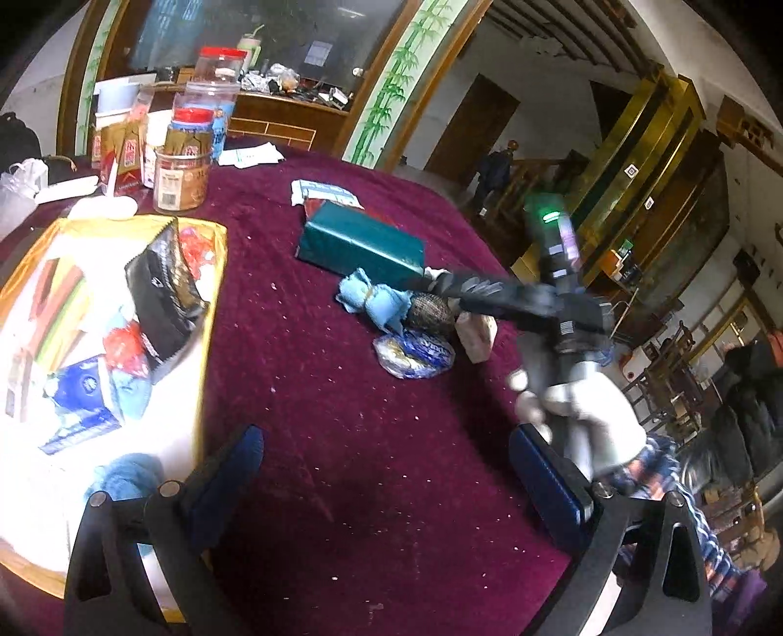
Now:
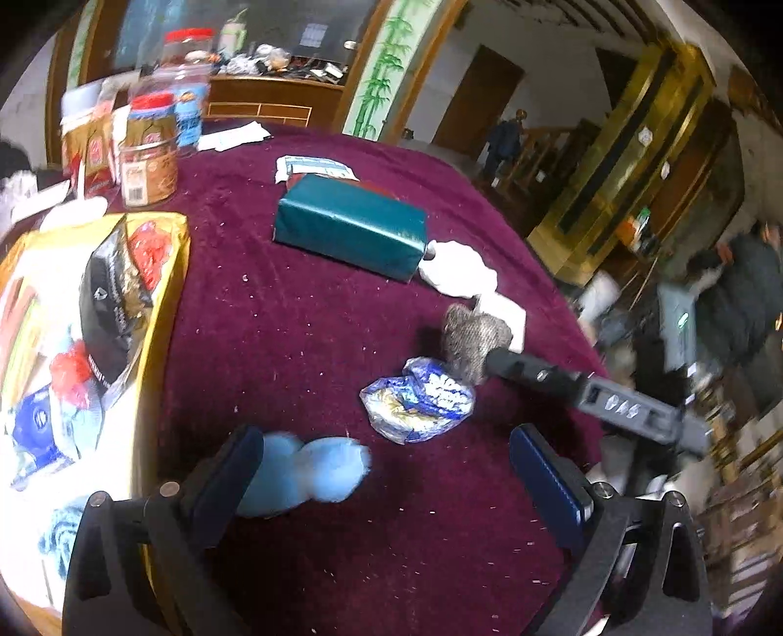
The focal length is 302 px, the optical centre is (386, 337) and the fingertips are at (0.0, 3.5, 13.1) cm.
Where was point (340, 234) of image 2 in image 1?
[354, 256]
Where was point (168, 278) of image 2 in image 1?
[219, 277]
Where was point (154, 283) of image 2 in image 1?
[196, 281]
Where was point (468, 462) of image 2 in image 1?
[457, 445]
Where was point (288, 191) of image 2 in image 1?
[310, 215]
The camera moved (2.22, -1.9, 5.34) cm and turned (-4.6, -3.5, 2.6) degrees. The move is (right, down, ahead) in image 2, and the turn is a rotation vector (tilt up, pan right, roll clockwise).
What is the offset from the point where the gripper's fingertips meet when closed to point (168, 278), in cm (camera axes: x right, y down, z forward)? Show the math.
In image 1: (219, 277)
Lens distortion: too large to triangulate
Depth ≈ 15.7 cm
Right of the camera ≈ -14.4 cm
Down from the camera ≈ -3.9 cm
Offset = (right, down, depth) - fingertips = (-14.4, -3.9, 15.7) - (0.0, 3.5, 13.1) = (-14.4, -7.4, 2.6) cm
Between the fingers? no
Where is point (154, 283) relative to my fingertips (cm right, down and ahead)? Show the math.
In image 1: (196, 281)
Lens distortion: too large to triangulate
Depth ≈ 18.1 cm
Right of the camera ≈ -18.2 cm
Down from the camera ≈ -4.2 cm
Offset = (right, down, depth) - fingertips = (-18.2, -4.2, 18.1) - (0.0, 3.5, 13.1) = (-18.2, -7.7, 5.0) cm
Between the fingers? no
